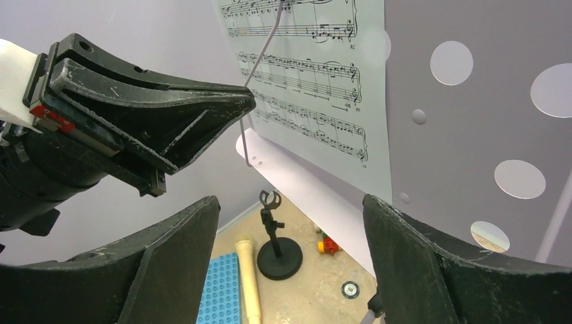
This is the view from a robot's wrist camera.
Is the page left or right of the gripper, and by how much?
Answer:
21 mm right
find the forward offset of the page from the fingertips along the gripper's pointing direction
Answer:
112 mm
